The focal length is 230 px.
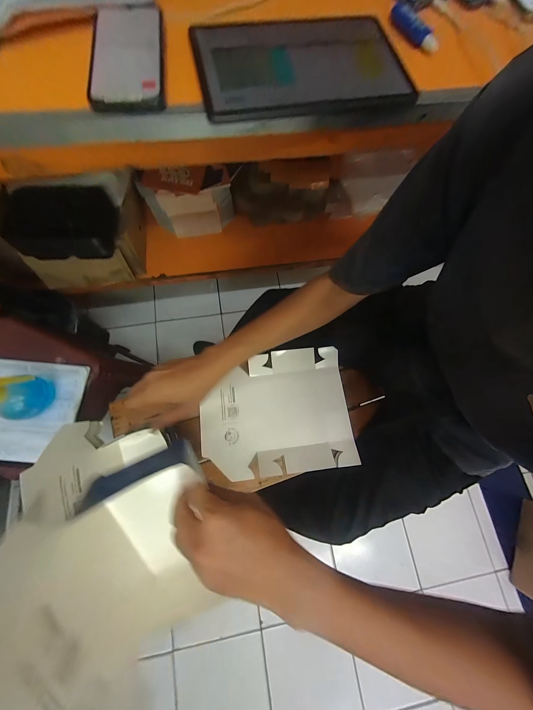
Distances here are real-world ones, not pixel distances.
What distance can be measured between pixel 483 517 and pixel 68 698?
1.479m

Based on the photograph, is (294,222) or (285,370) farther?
(294,222)

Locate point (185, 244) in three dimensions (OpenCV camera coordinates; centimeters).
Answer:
(-30.0, -40.9, 85.8)

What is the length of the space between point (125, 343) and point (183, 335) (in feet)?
0.919

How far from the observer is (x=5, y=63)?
32.3 cm

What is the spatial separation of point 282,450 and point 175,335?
706 millimetres

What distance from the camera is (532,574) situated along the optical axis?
883 millimetres

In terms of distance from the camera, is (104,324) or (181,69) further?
(104,324)

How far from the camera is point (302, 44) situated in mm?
294

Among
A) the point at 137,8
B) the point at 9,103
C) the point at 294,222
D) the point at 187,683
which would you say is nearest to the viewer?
the point at 137,8

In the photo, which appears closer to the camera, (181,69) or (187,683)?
(181,69)

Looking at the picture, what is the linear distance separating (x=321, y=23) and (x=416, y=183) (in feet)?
0.902

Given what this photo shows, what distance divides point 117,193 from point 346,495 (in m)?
0.944

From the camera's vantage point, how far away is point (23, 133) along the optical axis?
0.257 meters

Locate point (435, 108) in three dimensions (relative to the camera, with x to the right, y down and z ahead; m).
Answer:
(0.212, -0.310, 0.292)

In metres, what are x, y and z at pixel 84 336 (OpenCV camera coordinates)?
(-0.717, -0.072, 0.919)

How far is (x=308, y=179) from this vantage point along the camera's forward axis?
70.1 cm

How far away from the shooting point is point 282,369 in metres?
0.579

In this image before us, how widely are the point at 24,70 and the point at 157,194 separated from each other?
1.234 feet

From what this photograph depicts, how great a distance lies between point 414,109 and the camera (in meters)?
0.289

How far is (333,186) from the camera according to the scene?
742mm

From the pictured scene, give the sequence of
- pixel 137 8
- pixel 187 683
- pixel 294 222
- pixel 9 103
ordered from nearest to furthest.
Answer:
pixel 137 8
pixel 9 103
pixel 294 222
pixel 187 683

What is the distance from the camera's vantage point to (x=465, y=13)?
33.6 cm
